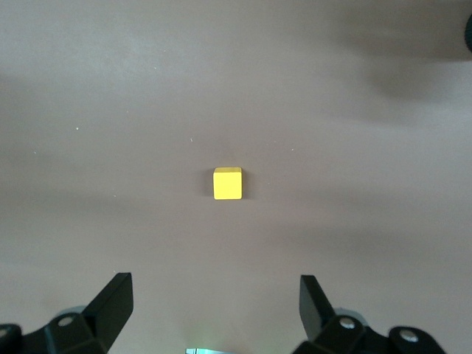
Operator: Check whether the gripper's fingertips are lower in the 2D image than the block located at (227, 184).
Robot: Yes.
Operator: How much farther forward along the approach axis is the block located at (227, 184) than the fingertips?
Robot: Something like 34.7 cm.
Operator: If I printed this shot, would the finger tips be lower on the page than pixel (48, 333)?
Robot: No.
